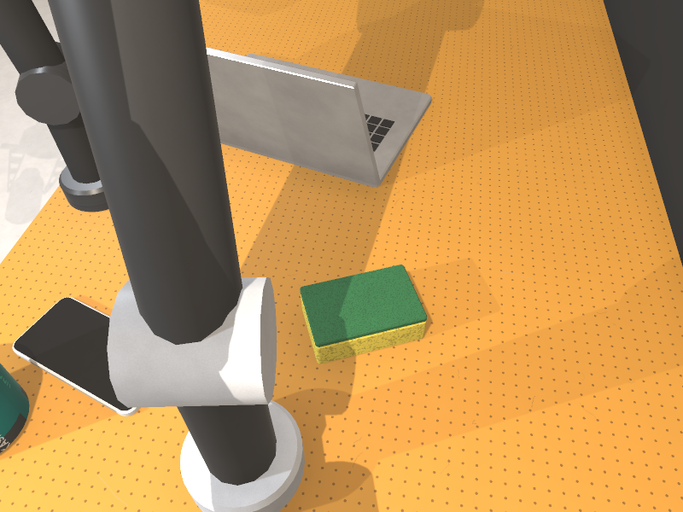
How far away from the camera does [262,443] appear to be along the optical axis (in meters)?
0.417

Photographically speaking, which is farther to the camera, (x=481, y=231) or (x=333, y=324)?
(x=481, y=231)

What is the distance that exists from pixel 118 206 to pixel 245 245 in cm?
40.0

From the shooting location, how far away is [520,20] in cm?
101.7

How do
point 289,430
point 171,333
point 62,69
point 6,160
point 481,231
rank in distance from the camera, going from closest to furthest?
point 171,333 → point 289,430 → point 62,69 → point 481,231 → point 6,160

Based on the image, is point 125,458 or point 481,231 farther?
point 481,231

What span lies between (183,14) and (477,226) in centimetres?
50.6

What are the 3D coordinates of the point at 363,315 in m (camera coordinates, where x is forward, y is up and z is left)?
(0.546, -0.057, -0.021)

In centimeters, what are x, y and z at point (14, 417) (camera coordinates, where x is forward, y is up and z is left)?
(49.6, -14.2, 28.6)

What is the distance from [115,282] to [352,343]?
27.9cm

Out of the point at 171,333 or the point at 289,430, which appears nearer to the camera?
the point at 171,333

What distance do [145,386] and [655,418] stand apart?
17.50 inches

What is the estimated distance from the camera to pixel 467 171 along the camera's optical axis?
74.2 cm

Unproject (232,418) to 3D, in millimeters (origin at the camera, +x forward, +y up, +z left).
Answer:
(364, -104, 70)

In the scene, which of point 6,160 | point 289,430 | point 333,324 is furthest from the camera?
point 6,160

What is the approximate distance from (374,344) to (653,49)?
23.44 inches

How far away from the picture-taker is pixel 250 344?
0.999 feet

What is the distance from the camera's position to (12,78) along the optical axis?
7.124 ft

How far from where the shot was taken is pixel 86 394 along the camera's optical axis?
0.532m

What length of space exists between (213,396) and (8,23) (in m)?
0.443

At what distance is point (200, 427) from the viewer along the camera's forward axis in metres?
0.370

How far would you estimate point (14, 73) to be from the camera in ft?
7.191

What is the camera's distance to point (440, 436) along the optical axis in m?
0.502
